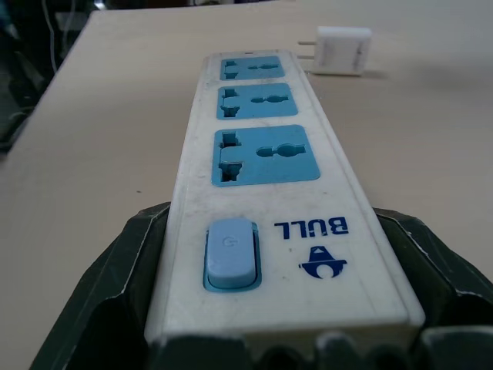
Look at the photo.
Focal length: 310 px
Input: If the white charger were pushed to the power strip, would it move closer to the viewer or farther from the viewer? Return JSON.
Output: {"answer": "closer"}
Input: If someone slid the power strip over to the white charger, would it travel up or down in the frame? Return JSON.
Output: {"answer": "up"}
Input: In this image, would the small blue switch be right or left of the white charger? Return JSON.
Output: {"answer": "left"}
